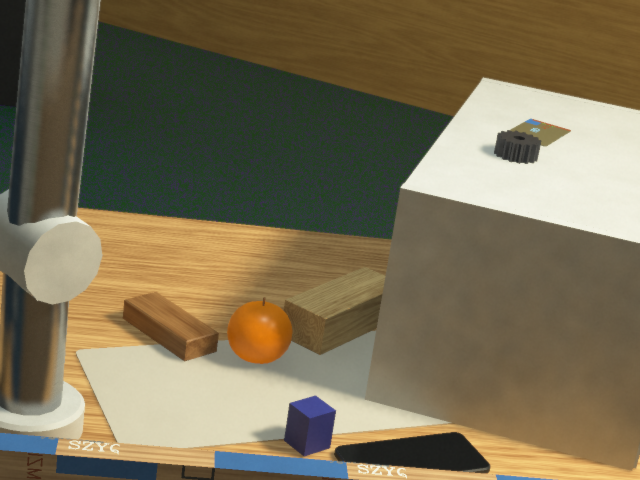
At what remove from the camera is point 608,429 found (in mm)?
1440

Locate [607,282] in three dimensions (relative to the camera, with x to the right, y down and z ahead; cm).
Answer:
(28.6, 4.2, 138.6)

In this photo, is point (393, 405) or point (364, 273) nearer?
point (393, 405)

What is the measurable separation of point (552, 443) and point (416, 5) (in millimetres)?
3609

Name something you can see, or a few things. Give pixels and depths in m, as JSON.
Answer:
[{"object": "card", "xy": [542, 131], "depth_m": 1.652}]

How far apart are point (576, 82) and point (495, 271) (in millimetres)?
3460

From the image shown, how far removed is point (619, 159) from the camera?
5.237ft

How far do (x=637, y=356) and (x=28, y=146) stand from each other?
635 mm

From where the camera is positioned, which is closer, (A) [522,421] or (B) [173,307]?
(A) [522,421]

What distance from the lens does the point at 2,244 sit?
1.261m

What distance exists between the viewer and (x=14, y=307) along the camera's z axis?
4.217 ft

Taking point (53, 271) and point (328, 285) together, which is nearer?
point (53, 271)

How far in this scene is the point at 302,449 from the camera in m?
1.388

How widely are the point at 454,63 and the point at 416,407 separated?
3.541 metres

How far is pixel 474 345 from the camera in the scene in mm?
1451

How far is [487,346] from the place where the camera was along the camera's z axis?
1.447 m

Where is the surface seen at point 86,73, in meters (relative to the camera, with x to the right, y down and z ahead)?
(-0.204, -0.145, 1.217)

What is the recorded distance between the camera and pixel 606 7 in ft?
15.207
